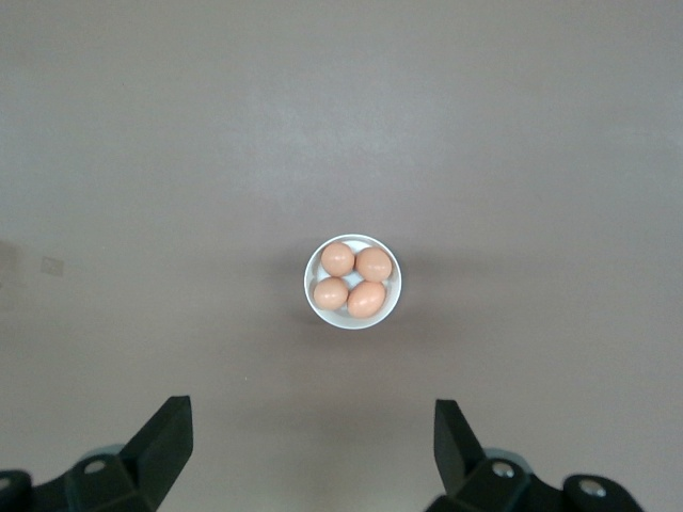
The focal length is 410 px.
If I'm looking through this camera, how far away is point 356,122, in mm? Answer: 523mm.
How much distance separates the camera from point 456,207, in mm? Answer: 541mm.
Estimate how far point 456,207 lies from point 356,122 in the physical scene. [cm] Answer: 16.9cm.
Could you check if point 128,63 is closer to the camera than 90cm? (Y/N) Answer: Y.
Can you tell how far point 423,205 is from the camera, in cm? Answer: 54.0cm.
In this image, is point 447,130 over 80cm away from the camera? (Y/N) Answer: N.
